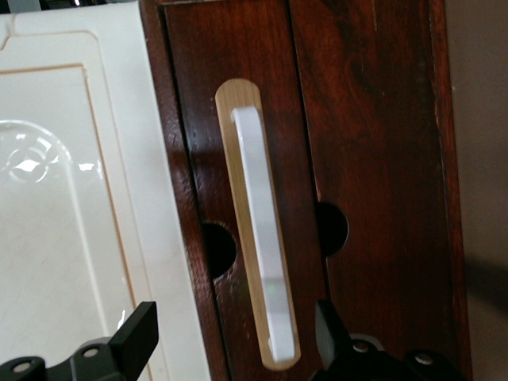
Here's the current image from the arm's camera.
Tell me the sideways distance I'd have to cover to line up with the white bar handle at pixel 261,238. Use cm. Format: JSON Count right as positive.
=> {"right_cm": 1.5}
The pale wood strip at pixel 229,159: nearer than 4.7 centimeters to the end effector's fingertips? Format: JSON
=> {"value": false}
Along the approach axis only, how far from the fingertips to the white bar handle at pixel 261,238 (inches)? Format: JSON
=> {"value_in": 0.9}
